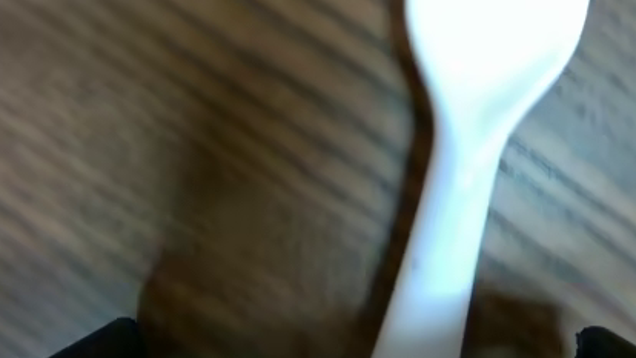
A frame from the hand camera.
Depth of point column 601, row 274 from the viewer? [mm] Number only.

97

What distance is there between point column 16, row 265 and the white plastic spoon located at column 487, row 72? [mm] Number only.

98

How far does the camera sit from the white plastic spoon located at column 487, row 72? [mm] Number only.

90

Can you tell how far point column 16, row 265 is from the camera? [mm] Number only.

102

